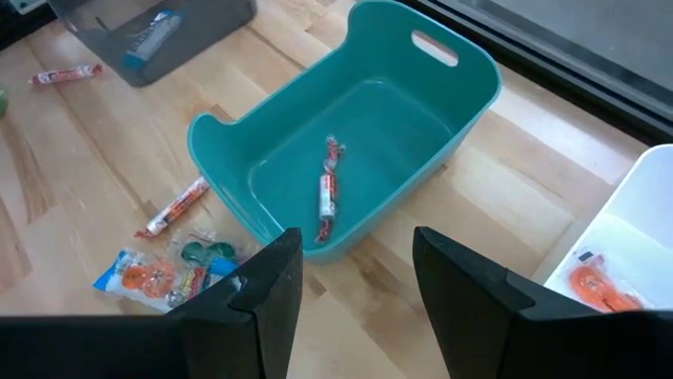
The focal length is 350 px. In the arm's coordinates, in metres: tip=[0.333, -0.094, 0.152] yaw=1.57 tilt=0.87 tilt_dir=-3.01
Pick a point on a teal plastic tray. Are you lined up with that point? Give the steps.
Teal plastic tray: at (382, 96)
Going straight down, the gripper lands at: (385, 316)
Error right in the image ~ 0.010 m
Error up in the image ~ 0.197 m
Image right, in the arm's axes = (cos(yaw), sin(yaw)) = (cos(1.57), sin(1.57)) = (0.001, 1.000)
Image up, in the arm's axes = (-sin(yaw), cos(yaw)) = (-1.000, 0.001)
Move = error right * image right + error up * image up = 0.010 * (0.001, 1.000) + 0.197 * (-1.000, 0.001) = (-0.197, 0.010) m
Goal = tip + move = (0.333, -0.094) + (-0.197, 0.010) = (0.136, -0.084) m
Length of the move = sqrt((-0.197)**2 + 0.010**2) = 0.197 m
Lined up (within 0.02 m)? 0.197 >= 0.02, so no
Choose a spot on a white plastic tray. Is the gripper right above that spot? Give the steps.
White plastic tray: at (627, 235)
Going straight down, the gripper lands at: (385, 316)
Error right in the image ~ 0.178 m
Error up in the image ~ 0.051 m
Image right, in the arm's axes = (cos(yaw), sin(yaw)) = (cos(1.57), sin(1.57)) = (0.001, 1.000)
Image up, in the arm's axes = (-sin(yaw), cos(yaw)) = (-1.000, 0.001)
Move = error right * image right + error up * image up = 0.178 * (0.001, 1.000) + 0.051 * (-1.000, 0.001) = (-0.051, 0.178) m
Goal = tip + move = (0.333, -0.094) + (-0.051, 0.178) = (0.282, 0.084) m
Length of the move = sqrt((-0.051)**2 + 0.178**2) = 0.185 m
Lined up (within 0.02 m)? 0.185 >= 0.02, so no
